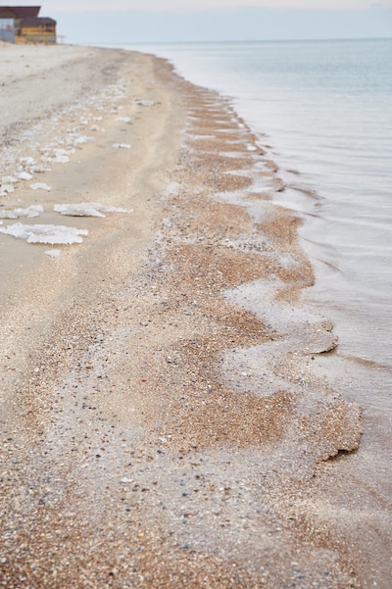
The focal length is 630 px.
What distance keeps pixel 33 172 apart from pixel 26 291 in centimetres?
501

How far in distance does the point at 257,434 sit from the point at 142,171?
7937 millimetres

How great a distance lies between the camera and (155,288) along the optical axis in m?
6.10

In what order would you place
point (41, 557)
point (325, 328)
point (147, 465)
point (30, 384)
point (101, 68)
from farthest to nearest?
point (101, 68) > point (325, 328) > point (30, 384) > point (147, 465) > point (41, 557)

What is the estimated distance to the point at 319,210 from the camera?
984cm

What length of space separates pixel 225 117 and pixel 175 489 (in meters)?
18.6

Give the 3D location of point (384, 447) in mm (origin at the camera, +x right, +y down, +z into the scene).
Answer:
(1207, 978, 4018)

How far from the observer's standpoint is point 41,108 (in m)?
18.2

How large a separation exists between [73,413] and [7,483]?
76cm

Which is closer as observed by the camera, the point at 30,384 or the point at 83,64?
the point at 30,384

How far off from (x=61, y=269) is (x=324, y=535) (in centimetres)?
406

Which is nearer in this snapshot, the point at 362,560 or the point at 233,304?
the point at 362,560

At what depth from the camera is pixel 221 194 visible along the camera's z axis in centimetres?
1004

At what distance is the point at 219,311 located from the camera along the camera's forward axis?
5705mm

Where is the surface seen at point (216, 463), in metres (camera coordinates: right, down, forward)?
(0.12, 0.99, 3.68)

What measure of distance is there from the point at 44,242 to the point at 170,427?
12.1 ft

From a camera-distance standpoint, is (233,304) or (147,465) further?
(233,304)

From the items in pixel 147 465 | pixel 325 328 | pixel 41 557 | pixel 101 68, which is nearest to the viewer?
pixel 41 557

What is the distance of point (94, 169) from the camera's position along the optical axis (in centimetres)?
1097

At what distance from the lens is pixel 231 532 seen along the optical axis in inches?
124

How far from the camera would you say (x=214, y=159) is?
42.4 ft

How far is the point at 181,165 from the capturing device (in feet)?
39.4

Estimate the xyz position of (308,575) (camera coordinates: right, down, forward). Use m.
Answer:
(0.52, 1.30, 2.92)
